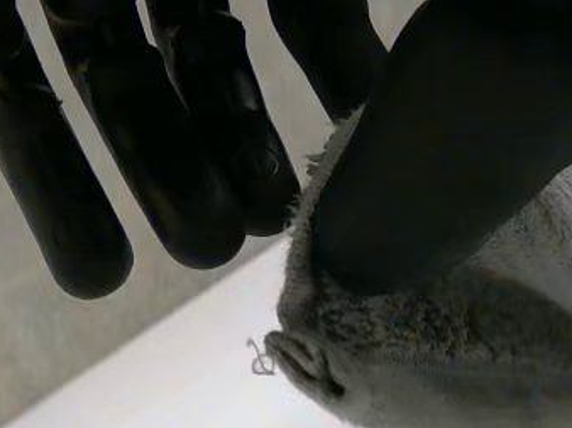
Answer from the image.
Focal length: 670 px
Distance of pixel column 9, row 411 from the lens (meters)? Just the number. 0.675
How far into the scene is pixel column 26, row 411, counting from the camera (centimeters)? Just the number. 67.7
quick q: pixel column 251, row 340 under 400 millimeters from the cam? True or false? False
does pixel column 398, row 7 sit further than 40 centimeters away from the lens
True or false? True
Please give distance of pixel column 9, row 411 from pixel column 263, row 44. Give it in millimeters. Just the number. 460
